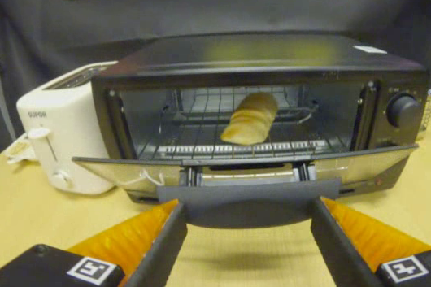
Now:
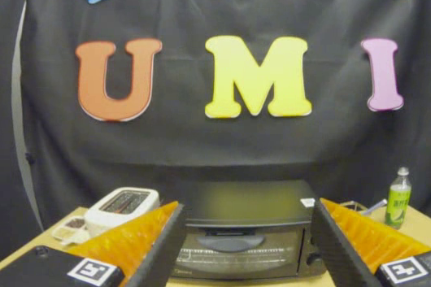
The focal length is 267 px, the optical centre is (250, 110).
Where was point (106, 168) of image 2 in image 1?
[80, 53]
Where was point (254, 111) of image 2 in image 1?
out of view
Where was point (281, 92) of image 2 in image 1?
out of view
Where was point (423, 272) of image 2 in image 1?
on the gripper
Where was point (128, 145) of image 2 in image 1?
[108, 21]
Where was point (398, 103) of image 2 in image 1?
out of view
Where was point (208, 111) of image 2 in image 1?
out of view
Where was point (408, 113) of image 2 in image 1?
out of view
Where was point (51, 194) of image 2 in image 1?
hidden
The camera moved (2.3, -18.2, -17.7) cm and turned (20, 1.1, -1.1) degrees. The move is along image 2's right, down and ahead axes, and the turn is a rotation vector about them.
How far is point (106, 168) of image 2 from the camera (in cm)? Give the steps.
Match in image 1: (80, 53)
Lens distortion: too large to triangulate
Depth by eye ≈ 76.2 cm
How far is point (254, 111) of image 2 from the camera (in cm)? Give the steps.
Match in image 1: out of view, so can't triangulate
Depth by eye ≈ 84.6 cm
